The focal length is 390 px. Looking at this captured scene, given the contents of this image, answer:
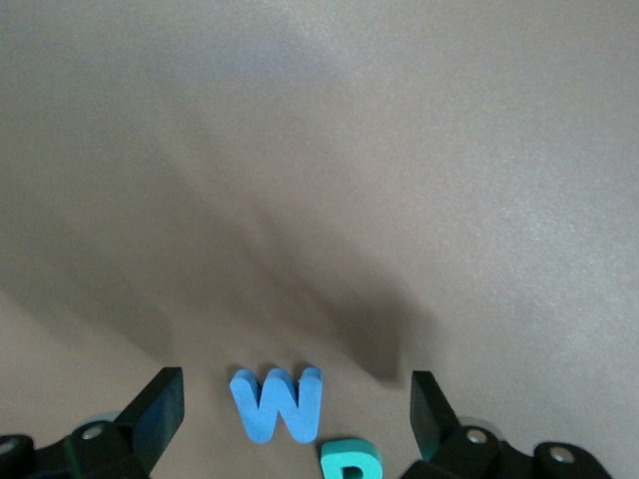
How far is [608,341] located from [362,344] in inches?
3.64

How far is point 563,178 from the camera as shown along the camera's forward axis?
5.25 inches

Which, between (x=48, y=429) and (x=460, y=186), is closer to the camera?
(x=460, y=186)

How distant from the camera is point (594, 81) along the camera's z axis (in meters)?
0.126

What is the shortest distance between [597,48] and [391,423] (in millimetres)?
155

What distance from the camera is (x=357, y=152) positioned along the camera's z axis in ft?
0.455

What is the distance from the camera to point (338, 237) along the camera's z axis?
0.479ft

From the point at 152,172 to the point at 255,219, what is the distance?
0.043 m

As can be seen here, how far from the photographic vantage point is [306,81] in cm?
13.5

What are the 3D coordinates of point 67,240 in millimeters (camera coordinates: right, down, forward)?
(-105, -1, 158)

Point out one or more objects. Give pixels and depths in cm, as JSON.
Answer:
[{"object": "teal letter", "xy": [351, 462], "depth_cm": 16.0}]

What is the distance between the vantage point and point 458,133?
134mm

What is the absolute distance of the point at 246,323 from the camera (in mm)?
158

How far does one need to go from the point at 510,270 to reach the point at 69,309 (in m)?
0.181

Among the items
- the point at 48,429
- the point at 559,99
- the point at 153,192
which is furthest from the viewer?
the point at 48,429

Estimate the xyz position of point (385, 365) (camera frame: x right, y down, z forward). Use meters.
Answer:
(0.026, 0.049, 0.156)

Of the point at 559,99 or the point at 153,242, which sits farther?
the point at 153,242

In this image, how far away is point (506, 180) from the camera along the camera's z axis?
136 millimetres
